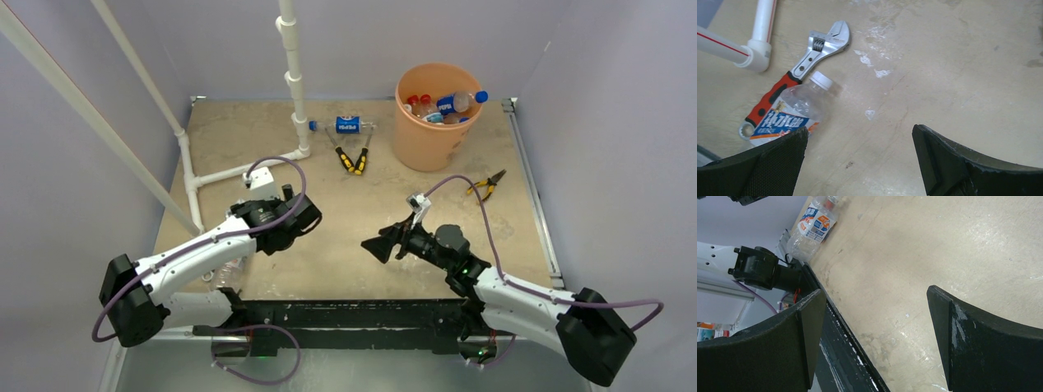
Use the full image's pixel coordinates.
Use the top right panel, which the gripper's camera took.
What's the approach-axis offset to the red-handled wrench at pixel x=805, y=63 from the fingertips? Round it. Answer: 6 inches
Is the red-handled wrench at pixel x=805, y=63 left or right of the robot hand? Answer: Left
